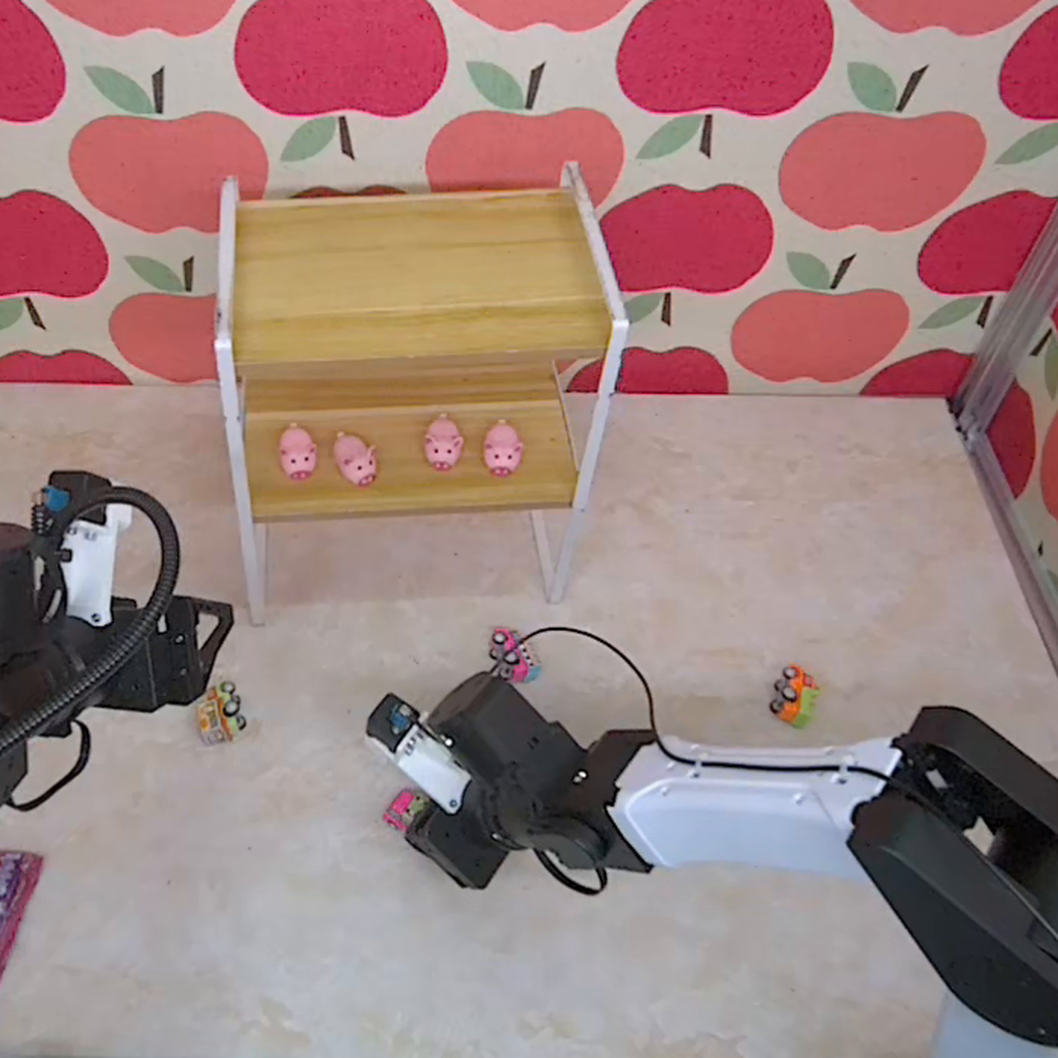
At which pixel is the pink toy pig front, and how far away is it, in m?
(502, 446), 0.950 m
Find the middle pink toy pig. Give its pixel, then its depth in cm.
(356, 461), 93.6 cm
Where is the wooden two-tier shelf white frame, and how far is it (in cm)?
(387, 353), 80.2 cm
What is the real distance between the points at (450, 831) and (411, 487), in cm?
28.9
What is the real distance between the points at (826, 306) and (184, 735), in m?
0.79
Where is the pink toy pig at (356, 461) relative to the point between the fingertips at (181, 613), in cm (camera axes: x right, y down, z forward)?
11.8, -11.2, 16.5
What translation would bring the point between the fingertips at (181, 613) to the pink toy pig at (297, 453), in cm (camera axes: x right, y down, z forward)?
6.8, -11.9, 17.2
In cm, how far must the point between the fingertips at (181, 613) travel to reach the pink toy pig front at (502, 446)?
32.7
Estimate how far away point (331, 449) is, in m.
0.95
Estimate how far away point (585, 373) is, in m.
1.26
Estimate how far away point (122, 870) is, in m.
0.90
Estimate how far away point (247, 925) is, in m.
0.88
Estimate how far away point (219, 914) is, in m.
0.88
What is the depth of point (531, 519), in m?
1.13
